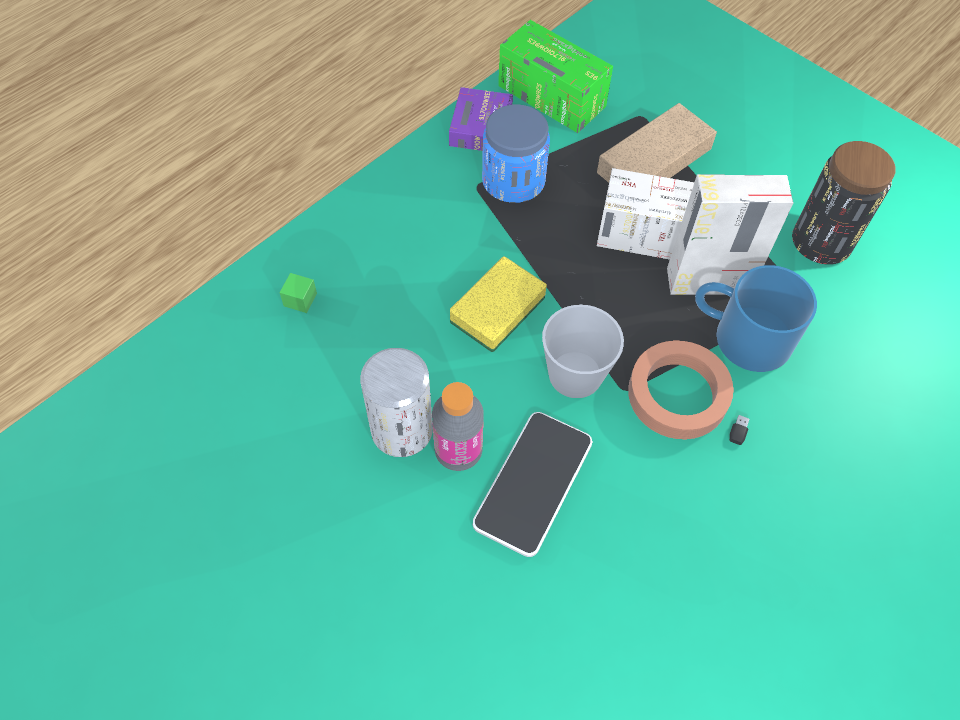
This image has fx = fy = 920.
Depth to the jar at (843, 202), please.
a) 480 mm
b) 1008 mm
b
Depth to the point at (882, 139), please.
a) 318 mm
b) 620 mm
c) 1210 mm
c
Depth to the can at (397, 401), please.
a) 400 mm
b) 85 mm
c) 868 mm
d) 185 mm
c
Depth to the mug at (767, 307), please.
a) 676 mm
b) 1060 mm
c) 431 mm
b
